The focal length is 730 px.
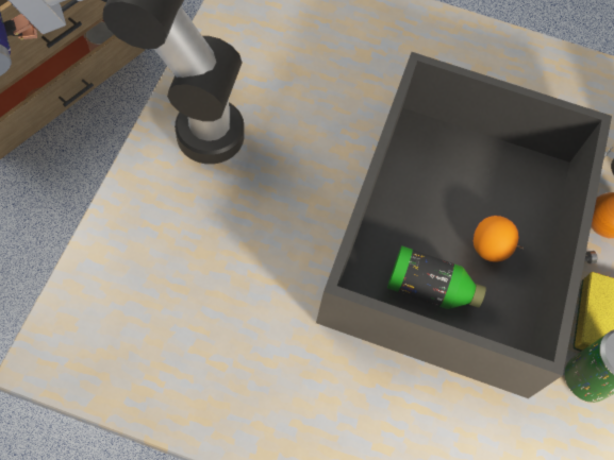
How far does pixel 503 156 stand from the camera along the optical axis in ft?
3.731

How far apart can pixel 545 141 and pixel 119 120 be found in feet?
4.458

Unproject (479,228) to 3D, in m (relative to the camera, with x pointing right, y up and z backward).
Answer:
(0.241, 0.001, -1.026)

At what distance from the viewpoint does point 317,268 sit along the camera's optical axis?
103.7cm

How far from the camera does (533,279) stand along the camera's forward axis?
1.049 metres

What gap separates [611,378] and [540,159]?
385 millimetres

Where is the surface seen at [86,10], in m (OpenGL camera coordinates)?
(-0.555, 0.555, -1.848)

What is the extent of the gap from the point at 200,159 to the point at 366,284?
0.306 meters

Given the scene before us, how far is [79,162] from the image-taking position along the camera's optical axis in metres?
2.048

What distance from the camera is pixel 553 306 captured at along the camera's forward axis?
95.6 centimetres

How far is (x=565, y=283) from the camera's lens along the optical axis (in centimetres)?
93.9

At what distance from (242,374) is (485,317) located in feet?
1.131

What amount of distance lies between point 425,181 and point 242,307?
339 mm

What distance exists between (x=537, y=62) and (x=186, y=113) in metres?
0.610

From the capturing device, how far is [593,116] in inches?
40.86

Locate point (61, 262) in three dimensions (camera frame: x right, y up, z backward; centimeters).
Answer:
(-33.9, -4.5, -101.4)

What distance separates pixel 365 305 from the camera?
89.0 centimetres

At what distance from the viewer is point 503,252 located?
1.010 metres
